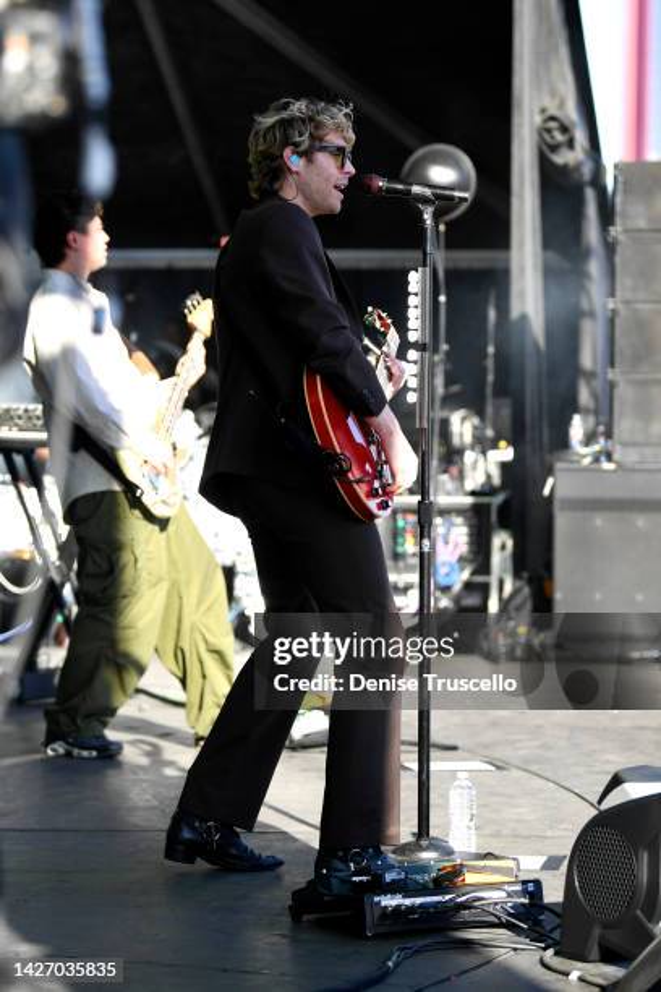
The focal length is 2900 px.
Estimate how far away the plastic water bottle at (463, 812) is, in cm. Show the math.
Edge pixels: (462, 771), (462, 853)
Physical size across the view ≈ 18.5 cm
Apparent size = 853 - 771 = 82 px
Depth = focal length × physical size / apparent size = 2900 × 18.5 / 82 = 654.3 cm
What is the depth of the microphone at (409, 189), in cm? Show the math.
Edge pixels: (363, 183), (469, 201)
Physical size across the view ≈ 22.3 cm
Apparent size = √((469 - 363)² + (201 - 183)²) = 108 px
Depth = focal length × physical size / apparent size = 2900 × 22.3 / 108 = 598.8 cm
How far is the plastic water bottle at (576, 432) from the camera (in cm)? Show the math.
Edge pixels: (577, 412), (575, 451)
Physical size across the view ≈ 20.9 cm
Apparent size = √((577 - 575)² + (451 - 412)²) = 39 px
Depth = focal length × physical size / apparent size = 2900 × 20.9 / 39 = 1554.1 cm
